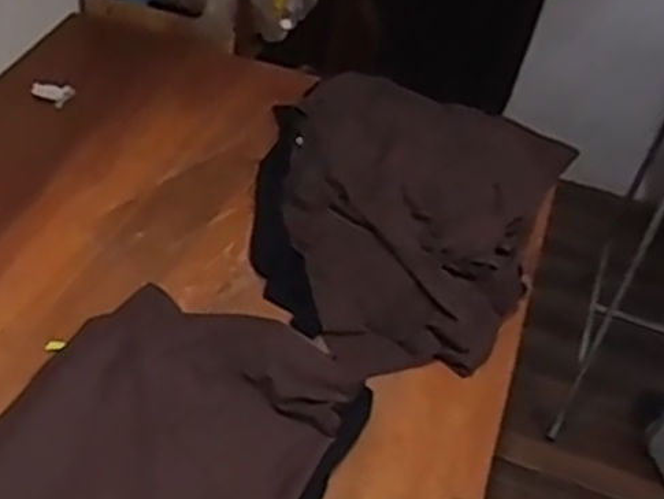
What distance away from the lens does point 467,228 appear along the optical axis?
3.784ft

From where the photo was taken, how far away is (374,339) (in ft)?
3.614

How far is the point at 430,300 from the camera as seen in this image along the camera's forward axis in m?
1.105

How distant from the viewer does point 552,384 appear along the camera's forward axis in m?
2.200

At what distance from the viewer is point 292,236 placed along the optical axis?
1.182 metres

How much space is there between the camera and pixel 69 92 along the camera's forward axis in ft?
4.655

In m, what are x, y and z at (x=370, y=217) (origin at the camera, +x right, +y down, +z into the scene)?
(0.047, -0.040, 1.200)

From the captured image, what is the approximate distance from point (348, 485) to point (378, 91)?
2.288 ft

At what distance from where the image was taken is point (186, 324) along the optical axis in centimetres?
104.2

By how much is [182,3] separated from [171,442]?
3.002ft

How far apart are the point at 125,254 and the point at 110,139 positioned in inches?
14.38

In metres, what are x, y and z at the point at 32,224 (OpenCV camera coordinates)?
(-0.425, -0.037, 1.197)

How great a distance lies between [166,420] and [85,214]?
0.414 meters

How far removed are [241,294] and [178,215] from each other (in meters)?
0.170

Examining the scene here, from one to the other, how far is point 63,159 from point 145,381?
0.500m

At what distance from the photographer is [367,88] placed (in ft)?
4.668

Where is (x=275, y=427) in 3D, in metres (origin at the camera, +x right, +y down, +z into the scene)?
(-0.063, 0.199, 0.957)

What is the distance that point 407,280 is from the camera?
1.115 meters
